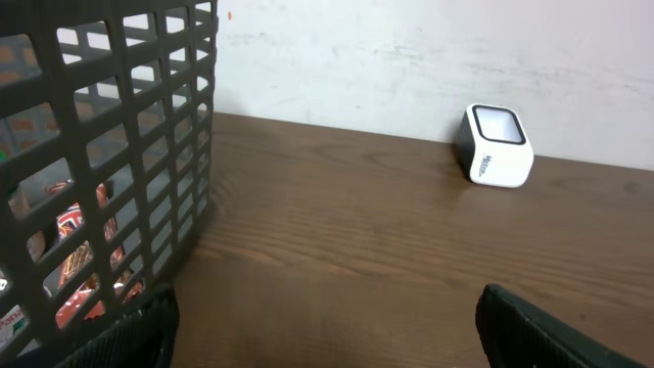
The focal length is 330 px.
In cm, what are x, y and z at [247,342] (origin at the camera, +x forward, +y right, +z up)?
(25.7, -6.4, -12.3)

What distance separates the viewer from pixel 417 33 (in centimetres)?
52.3

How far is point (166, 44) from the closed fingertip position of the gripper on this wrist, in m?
0.17

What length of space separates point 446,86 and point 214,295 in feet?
1.59

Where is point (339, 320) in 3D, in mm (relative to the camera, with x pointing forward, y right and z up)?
(283, 8, -116)

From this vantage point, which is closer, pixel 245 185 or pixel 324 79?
pixel 245 185

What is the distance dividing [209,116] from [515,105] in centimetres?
51.8

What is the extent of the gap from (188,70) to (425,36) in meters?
0.42

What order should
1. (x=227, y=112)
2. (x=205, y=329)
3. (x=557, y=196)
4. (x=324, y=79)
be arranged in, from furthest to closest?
1. (x=227, y=112)
2. (x=324, y=79)
3. (x=557, y=196)
4. (x=205, y=329)

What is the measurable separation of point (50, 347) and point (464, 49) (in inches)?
23.39

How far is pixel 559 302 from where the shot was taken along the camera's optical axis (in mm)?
324

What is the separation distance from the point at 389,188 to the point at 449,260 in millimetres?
138

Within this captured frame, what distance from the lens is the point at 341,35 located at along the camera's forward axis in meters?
0.54

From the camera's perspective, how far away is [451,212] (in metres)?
0.43

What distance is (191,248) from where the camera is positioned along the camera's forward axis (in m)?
0.33

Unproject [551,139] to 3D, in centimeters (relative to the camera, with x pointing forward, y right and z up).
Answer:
(59.9, 40.3, 8.3)

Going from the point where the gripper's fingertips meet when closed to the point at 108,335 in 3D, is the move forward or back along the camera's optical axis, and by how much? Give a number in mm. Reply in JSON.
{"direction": "back", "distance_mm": 28}

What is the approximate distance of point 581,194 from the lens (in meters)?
0.51

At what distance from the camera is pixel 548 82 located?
0.55 m

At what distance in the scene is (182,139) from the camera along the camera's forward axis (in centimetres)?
24.1

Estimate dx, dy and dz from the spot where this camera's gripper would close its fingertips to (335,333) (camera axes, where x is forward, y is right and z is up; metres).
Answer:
(0.176, 0.006, -0.088)

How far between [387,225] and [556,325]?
32.9cm

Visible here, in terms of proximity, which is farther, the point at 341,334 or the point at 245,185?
the point at 245,185

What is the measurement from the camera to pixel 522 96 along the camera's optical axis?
0.56 m

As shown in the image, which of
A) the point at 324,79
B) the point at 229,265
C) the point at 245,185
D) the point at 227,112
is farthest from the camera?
the point at 227,112

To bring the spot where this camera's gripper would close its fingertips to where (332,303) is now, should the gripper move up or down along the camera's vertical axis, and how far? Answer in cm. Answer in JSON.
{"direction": "down", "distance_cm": 7.2}

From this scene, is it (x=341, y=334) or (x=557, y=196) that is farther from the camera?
(x=557, y=196)
